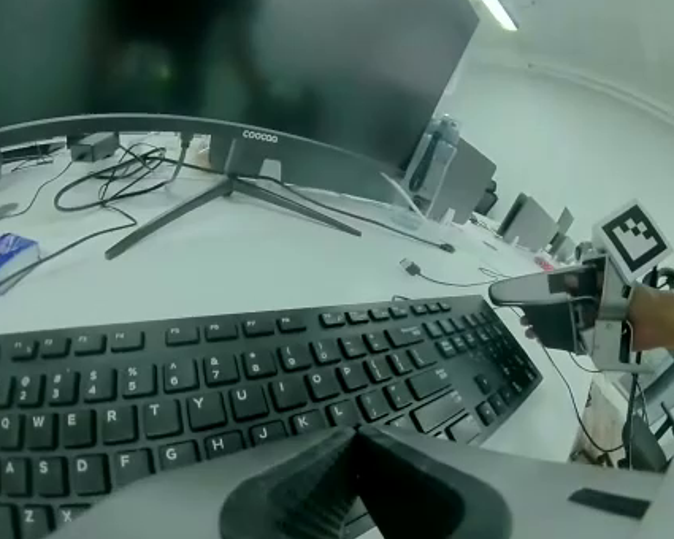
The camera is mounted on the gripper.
**What is the distance between the camera and the spot at pixel (402, 168)? No need to be exact. Tell me briefly.**
47 centimeters, roughly.

**From where this photo was taken, how far away is the spot at pixel (463, 200)? No need to be exact. Tell me briefly.**
Close to 74 centimeters.

**Check whether the spot at pixel (403, 227) lies at a greater depth than the spot at pixel (232, 321). True or false?**
true

**I need to know if the spot at pixel (543, 132) is closer than 100 centimeters to the camera. True or false?**
false

**Estimate how far from the lens the spot at pixel (392, 107) is. No need to be exact. Tell me briefly.**
Roughly 36 centimeters.

